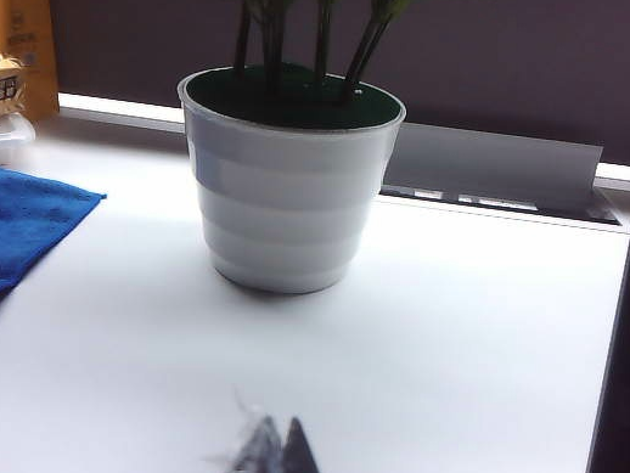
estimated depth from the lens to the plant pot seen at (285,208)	36 centimeters
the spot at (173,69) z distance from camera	66 centimeters
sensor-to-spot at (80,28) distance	65 centimeters
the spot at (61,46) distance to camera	66 centimeters
